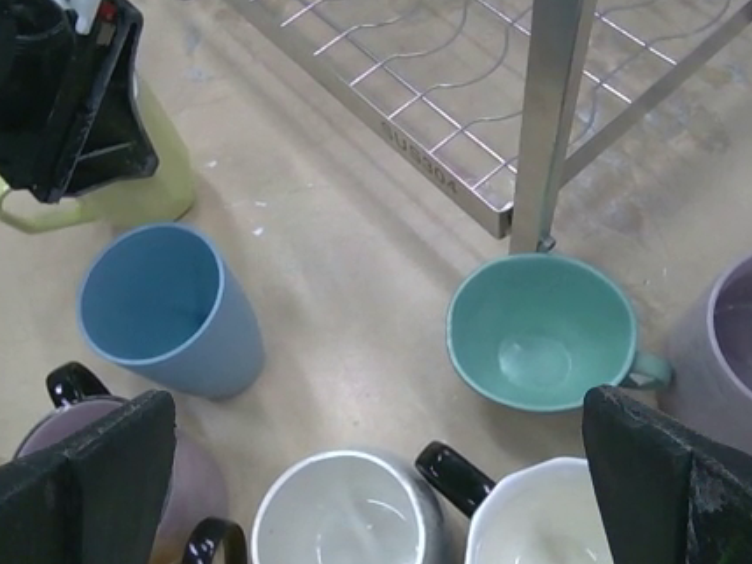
Query: Which direction, right or left, would a robot push the blue cup seen at (165, 312) to get it to the green mug seen at (542, 330)?
(A) right
(B) left
Result: (A) right
Query: State whether the rack seen at (500, 32) lies to the right or left of the lilac mug seen at (83, 400) as seen in the image.
(A) right
(B) left
Result: (A) right
Query: To head to the green mug seen at (542, 330), should the rack seen at (500, 32) move down or up in the image?
(A) up
(B) down
Result: (B) down
Query: Which way does the rack seen at (500, 32) have to go in the picture to reach the blue cup seen at (165, 312)? Up or down?
(A) up
(B) down
Result: (B) down
